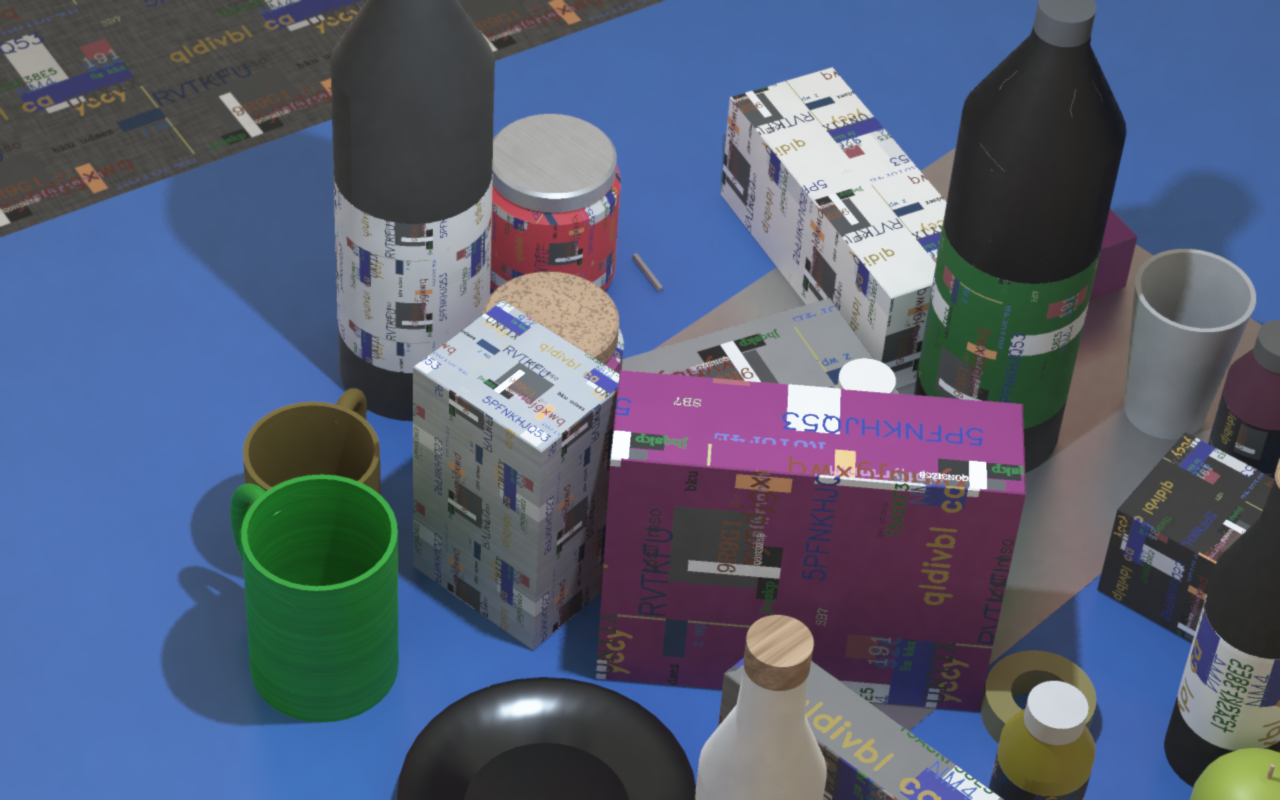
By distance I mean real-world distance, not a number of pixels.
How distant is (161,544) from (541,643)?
0.222 metres

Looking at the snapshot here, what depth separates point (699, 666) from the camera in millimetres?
1560

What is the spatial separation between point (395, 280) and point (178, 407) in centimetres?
16.9

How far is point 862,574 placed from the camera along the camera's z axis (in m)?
1.499

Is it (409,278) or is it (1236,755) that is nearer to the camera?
(1236,755)

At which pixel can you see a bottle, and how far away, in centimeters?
(1025, 227), 155.5 centimeters

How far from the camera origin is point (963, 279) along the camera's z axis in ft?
5.254

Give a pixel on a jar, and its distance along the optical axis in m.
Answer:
(554, 200), 1.705 m

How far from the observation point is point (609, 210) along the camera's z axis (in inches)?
68.19

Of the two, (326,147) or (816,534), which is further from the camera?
(326,147)

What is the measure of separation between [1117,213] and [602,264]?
0.345 m

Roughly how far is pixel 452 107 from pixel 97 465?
31.0 cm

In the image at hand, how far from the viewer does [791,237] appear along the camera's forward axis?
69.93 inches

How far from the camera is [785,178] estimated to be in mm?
1759

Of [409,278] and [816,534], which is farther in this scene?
[409,278]

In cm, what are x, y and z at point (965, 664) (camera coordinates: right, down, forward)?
(17.2, 14.0, 154.4)

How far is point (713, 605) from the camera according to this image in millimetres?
1524

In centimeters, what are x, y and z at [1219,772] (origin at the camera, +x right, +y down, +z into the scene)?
(29.4, 18.9, 148.3)

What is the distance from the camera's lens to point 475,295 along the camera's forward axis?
5.433 ft
